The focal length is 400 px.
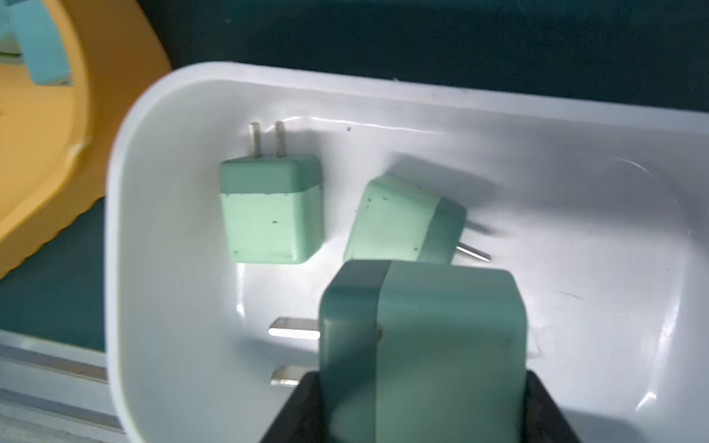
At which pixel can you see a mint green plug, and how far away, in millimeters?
[425, 355], 82 millimeters

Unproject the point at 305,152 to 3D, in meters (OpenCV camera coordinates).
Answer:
(-0.023, -0.034, 0.203)

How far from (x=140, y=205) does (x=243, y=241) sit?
0.044m

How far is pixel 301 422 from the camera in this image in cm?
8.5

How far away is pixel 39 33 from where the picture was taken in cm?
18.5

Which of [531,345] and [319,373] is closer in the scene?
[319,373]

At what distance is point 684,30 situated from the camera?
0.145 meters

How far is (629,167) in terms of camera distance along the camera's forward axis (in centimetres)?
16.0

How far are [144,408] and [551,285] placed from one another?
18.3 centimetres

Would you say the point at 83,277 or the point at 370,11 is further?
the point at 83,277

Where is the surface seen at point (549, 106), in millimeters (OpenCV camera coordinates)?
(60, -33, 112)

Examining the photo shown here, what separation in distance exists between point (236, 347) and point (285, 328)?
2.5 cm

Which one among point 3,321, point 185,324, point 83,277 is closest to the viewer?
point 185,324

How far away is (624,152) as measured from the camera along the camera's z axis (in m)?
0.155

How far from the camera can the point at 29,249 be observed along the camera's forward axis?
9.52 inches

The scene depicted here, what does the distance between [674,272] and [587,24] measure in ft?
0.362

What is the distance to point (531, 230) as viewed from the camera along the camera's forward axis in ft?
0.588

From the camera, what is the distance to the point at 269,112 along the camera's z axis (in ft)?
0.654
